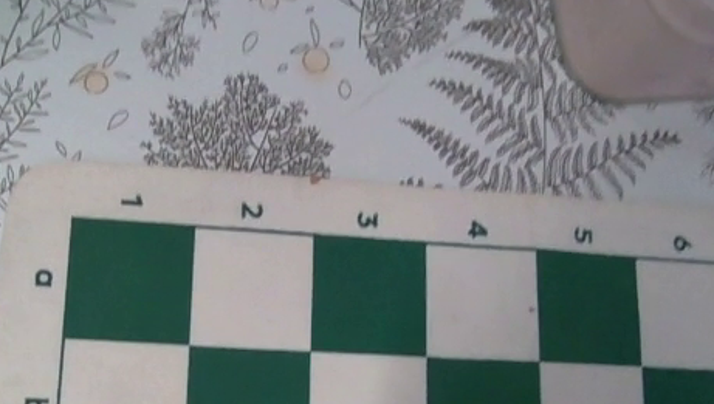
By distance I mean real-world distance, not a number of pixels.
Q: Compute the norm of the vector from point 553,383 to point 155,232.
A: approximately 13.5 cm
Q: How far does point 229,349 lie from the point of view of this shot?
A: approximately 19.6 cm
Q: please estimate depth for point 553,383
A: approximately 21.8 cm
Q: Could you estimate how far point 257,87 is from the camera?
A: approximately 22.2 cm
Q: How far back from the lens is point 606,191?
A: approximately 24.2 cm
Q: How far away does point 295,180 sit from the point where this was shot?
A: approximately 21.5 cm
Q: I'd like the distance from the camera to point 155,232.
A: approximately 20.0 cm
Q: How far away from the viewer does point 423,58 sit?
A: approximately 23.9 cm
